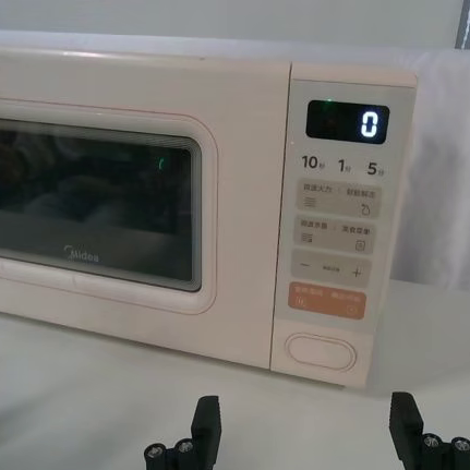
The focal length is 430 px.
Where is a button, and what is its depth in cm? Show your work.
Position in the image: (311, 349)
Endpoints: (286, 345), (355, 358)
Size in the image = √((355 − 286)² + (358 − 345)²) = 70 px
Physical size ≈ 5.6 cm
Distance = focal length × physical size / size in the image = 430 × 5.6 / 70 = 34.4 cm
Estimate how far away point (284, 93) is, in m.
0.284
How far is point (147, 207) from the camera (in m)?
0.347
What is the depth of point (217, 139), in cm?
30.7
